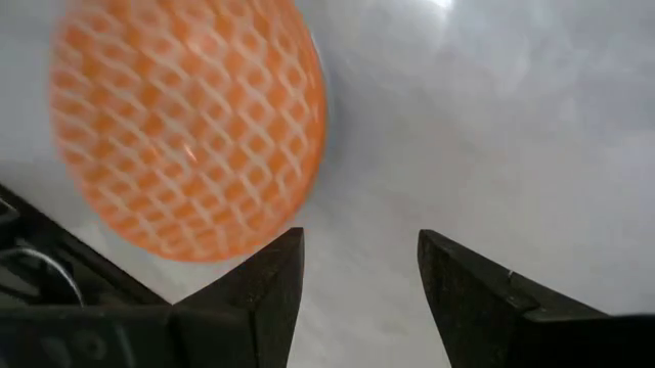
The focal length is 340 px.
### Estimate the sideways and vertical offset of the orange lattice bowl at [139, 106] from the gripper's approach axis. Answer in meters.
left: 0.107 / up: 0.035

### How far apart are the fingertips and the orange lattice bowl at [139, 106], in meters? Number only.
0.133

